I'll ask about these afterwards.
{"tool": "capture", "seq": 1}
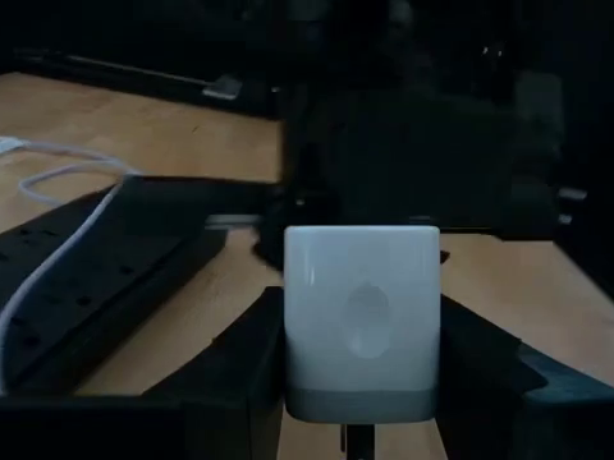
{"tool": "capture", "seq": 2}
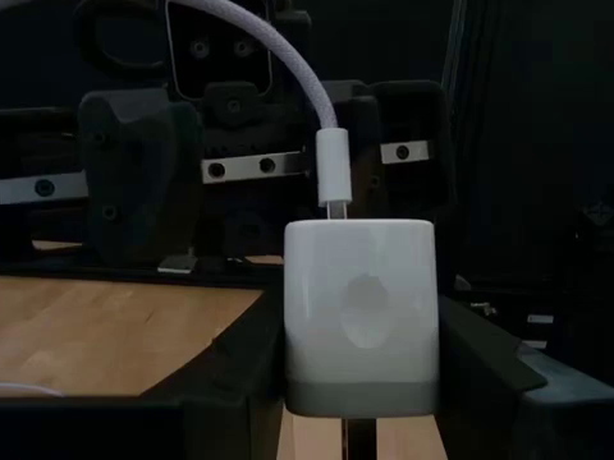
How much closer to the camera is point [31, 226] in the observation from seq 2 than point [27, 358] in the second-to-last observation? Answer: 23 mm
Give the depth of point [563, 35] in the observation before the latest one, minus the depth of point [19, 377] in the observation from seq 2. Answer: 194 mm
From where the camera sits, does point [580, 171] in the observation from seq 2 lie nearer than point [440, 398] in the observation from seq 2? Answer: no
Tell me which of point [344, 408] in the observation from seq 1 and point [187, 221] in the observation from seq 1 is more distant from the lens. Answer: point [187, 221] in the observation from seq 1
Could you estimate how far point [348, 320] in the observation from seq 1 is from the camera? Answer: about 82 mm
